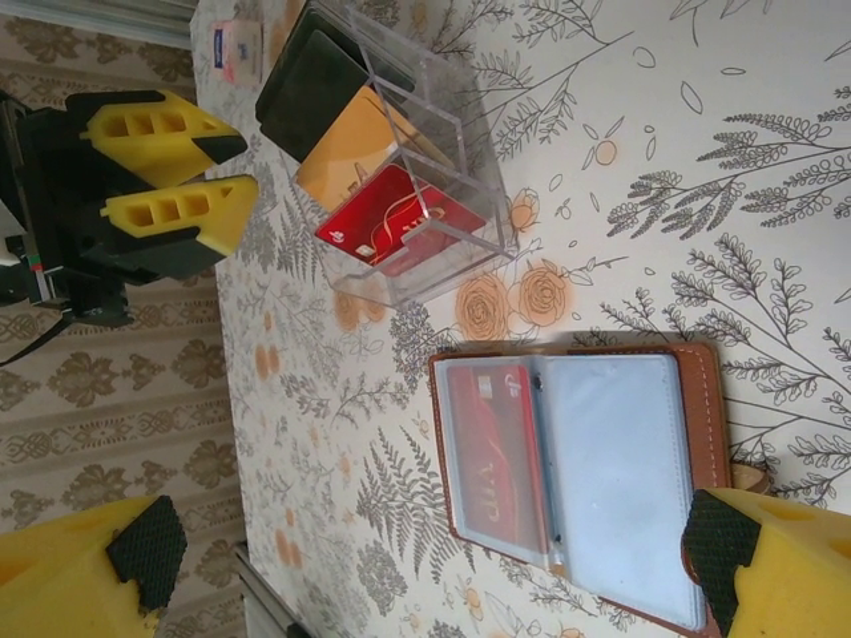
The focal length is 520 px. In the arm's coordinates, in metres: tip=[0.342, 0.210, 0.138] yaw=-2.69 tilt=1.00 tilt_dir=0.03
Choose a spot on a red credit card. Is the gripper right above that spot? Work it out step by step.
Red credit card: pixel (499, 452)
Spot straight below the gripper: (751, 405)
Error right in the image ≈ -0.105 m
Error up in the image ≈ -0.042 m
Image right, in the arm's axes = (cos(yaw), sin(yaw)) = (cos(-2.69), sin(-2.69)) = (-0.900, -0.436)
Image up, in the arm's axes = (-sin(yaw), cos(yaw)) = (0.436, -0.900)
Move = error right × image right + error up × image up = -0.105 × (-0.900, -0.436) + (-0.042) × (0.436, -0.900) = (0.076, 0.084) m
New position = tip + move = (0.342, 0.210) + (0.076, 0.084) = (0.418, 0.294) m
Distance to move = √(0.076² + 0.084²) = 0.113 m
Lined up (within 0.02 m)? 0.113 ≥ 0.02, so no
